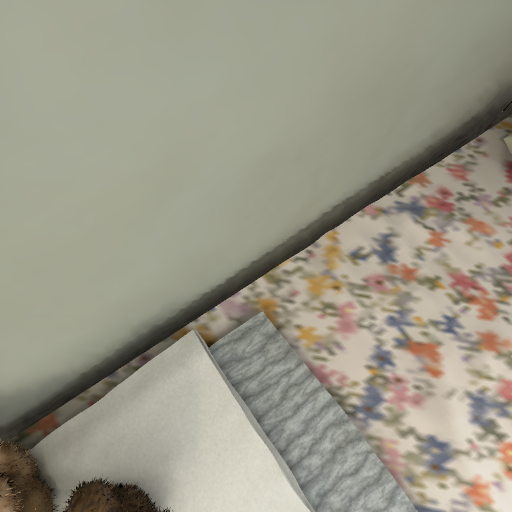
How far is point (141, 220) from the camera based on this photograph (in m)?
0.382

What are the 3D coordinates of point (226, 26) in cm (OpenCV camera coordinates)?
(-2.3, -17.6, 24.5)

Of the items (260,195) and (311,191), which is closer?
(260,195)

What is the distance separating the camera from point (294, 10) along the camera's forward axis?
0.887ft

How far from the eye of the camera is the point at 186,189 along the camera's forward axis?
15.17 inches

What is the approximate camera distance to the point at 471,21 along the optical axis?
0.473 m

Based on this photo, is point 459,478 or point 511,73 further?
point 511,73

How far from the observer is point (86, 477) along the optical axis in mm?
595

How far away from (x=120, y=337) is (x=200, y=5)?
618mm

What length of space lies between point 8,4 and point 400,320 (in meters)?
0.769

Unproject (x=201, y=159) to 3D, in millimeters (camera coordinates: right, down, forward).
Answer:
(-61, -107, 356)

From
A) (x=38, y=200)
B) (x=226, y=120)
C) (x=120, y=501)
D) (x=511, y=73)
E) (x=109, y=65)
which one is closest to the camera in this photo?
(x=109, y=65)

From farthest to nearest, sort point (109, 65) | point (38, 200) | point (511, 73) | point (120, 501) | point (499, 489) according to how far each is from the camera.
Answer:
point (511, 73)
point (499, 489)
point (120, 501)
point (38, 200)
point (109, 65)

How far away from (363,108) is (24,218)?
18.32 inches

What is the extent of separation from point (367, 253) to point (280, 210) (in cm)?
27.1

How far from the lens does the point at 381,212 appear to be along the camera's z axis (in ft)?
2.622

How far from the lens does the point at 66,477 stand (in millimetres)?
593

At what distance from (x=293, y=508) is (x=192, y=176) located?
607 millimetres

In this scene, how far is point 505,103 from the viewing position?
1087 mm

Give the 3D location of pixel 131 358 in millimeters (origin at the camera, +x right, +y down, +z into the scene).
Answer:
(-334, 275, 859)

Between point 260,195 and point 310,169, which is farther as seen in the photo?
point 310,169

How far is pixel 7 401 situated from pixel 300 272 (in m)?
0.631

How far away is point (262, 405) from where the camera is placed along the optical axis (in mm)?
662
